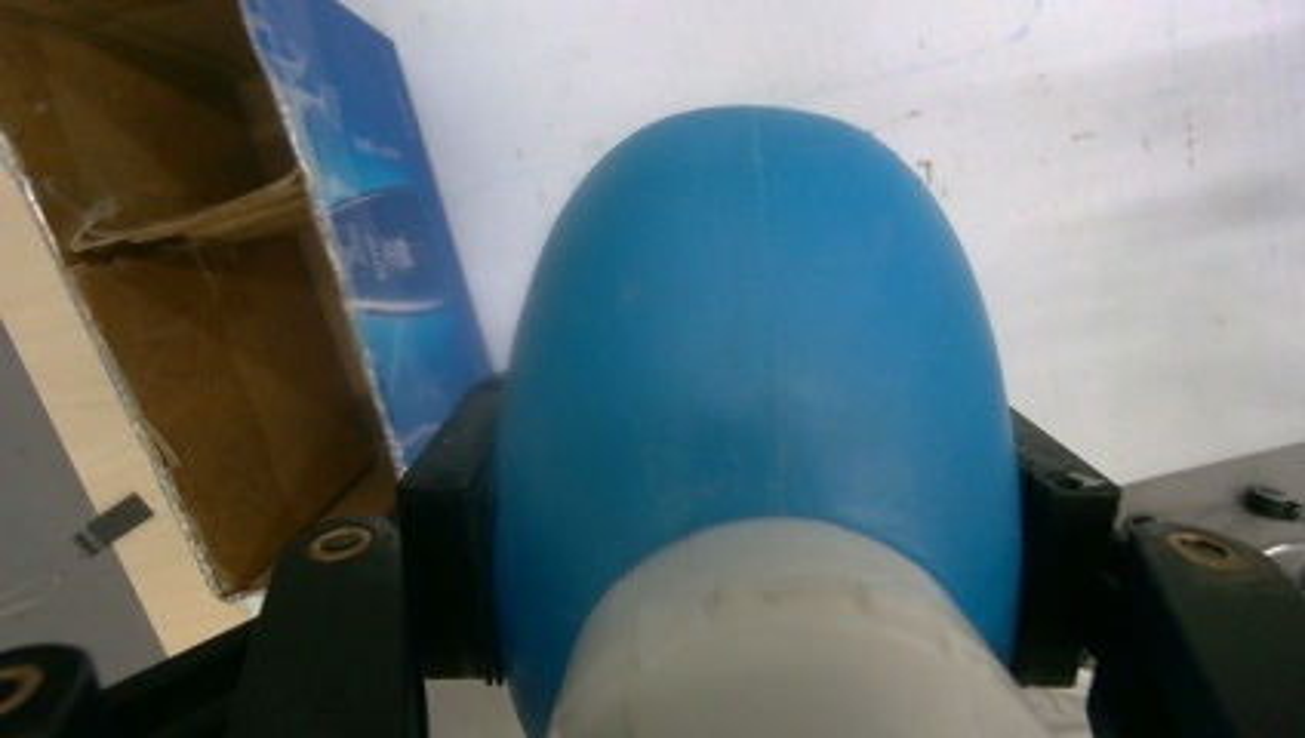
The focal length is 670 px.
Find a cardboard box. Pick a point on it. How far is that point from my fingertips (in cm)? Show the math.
Where the fingertips would meet: pixel (713, 407), depth ≈ 11.2 cm
Cardboard box: pixel (213, 152), depth ≈ 34.9 cm
Forward = object depth - fingertip depth = 34.9 - 11.2 = 23.7 cm
Right of the fingertips ≈ -24.1 cm
Down from the fingertips ≈ -12.1 cm
Total distance = √(forward² + right² + down²) = √(23.7² + (-24.1)² + (-12.1)²) = 35.9 cm
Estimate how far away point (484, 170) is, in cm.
40.1
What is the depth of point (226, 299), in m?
0.328
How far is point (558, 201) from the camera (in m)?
0.407
